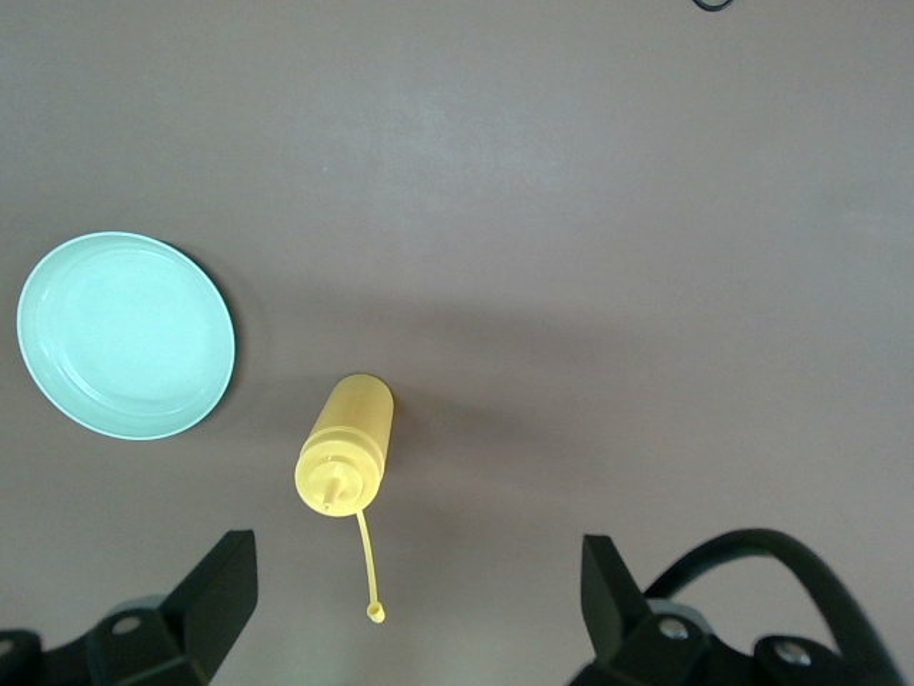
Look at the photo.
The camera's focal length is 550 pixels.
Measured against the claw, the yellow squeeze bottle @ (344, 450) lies left.
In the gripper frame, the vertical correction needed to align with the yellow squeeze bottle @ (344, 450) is 0.05 meters down.
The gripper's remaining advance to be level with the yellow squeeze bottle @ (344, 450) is 0.24 meters.
